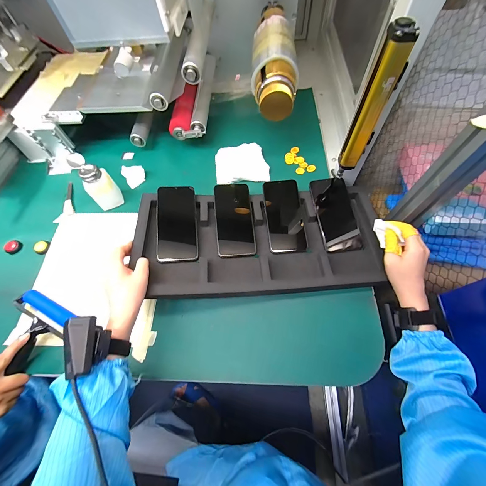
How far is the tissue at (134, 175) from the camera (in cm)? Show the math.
Edge pixels: (121, 174), (145, 174)
Actual size ≈ 6.2 cm
Size in the image = 145 − 121 = 24 px
Focal length ≈ 240 px
Depth = focal length × actual size / size in the image = 240 × 6.2 / 24 = 62.0 cm
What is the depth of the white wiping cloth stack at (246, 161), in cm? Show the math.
Edge pixels: (215, 167), (270, 167)
Actual size ≈ 14.0 cm
Size in the image = 270 − 215 = 55 px
Depth = focal length × actual size / size in the image = 240 × 14.0 / 55 = 61.1 cm
